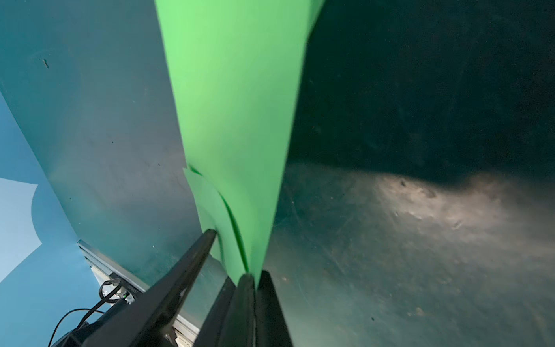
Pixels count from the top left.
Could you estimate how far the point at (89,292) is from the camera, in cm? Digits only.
68.2

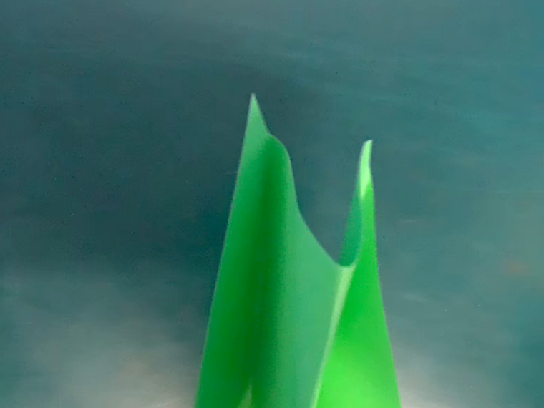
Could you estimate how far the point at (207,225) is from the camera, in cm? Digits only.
19.3

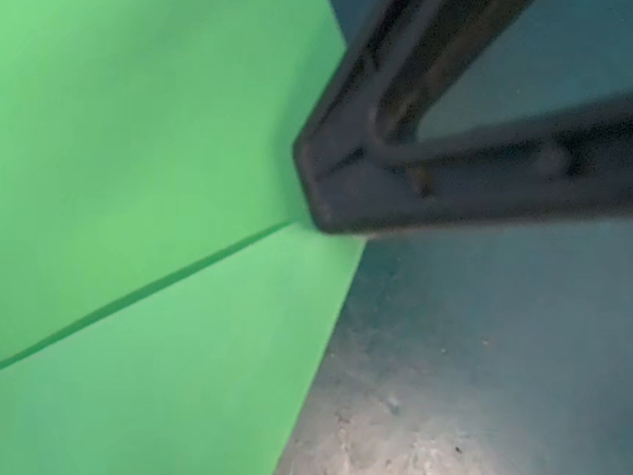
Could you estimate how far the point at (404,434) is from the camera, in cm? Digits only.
13.2

